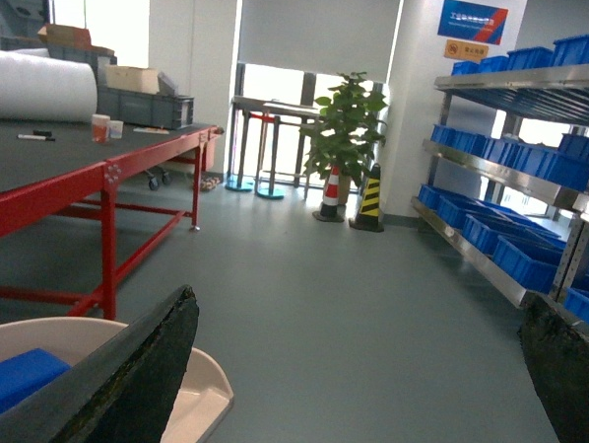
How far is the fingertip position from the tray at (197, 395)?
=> 25.9 cm
